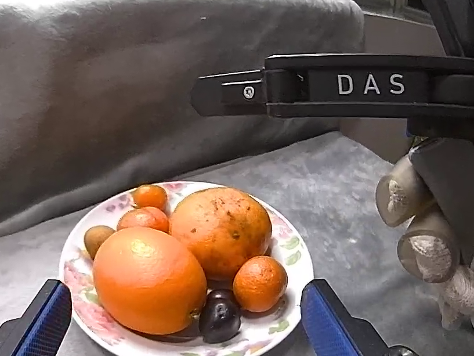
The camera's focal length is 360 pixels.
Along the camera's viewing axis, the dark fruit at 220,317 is 200 millimetres out.
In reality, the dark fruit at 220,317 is 26 millimetres wide.
